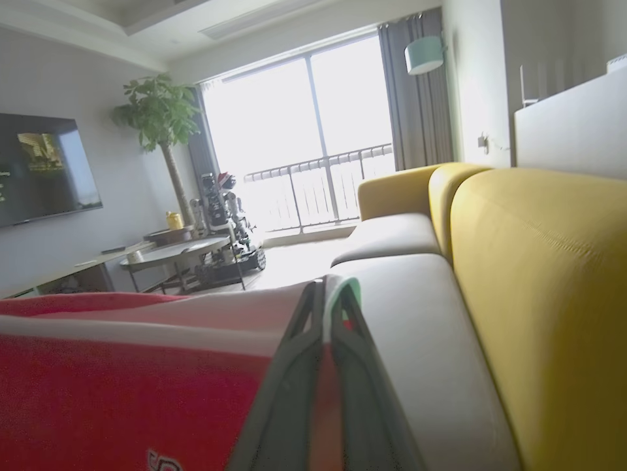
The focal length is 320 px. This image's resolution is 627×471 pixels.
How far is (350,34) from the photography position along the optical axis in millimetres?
3488

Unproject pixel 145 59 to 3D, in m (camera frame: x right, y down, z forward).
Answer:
(-1.813, -1.888, 3.641)

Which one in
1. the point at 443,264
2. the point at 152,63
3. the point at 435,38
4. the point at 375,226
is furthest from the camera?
the point at 152,63

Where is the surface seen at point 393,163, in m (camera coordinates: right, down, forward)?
(0.917, -0.821, 3.750)

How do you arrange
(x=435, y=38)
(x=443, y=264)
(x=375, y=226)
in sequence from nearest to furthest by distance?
(x=443, y=264)
(x=375, y=226)
(x=435, y=38)

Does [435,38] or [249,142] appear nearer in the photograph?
[435,38]

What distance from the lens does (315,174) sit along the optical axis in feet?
13.398

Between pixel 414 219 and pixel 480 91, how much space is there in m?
0.867

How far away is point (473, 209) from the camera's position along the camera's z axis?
0.969 m

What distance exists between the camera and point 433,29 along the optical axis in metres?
3.267

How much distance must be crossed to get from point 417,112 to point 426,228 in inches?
77.84

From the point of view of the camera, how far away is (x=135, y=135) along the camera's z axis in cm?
343.1

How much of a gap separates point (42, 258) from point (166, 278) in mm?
974

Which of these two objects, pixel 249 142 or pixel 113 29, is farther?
pixel 249 142

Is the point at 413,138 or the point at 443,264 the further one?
the point at 413,138

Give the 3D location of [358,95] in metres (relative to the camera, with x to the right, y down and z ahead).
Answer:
(0.505, -1.570, 3.749)

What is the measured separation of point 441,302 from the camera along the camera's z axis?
0.934 metres

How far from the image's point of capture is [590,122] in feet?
2.899

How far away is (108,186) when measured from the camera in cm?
299.9

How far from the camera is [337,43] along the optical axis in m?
3.681

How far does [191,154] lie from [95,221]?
5.437 feet

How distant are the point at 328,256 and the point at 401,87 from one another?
1.920 metres

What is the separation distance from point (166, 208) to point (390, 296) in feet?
10.628
